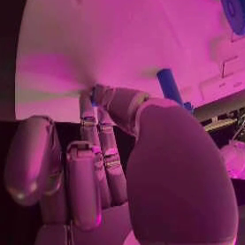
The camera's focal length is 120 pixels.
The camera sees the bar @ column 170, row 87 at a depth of 11.7 cm.
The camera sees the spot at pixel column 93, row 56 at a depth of 9.9 cm.
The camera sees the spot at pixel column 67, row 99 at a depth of 15.6 cm.
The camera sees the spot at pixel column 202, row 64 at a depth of 13.1 cm.
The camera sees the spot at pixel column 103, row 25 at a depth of 7.4 cm.
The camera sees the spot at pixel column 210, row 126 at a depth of 130.6 cm.
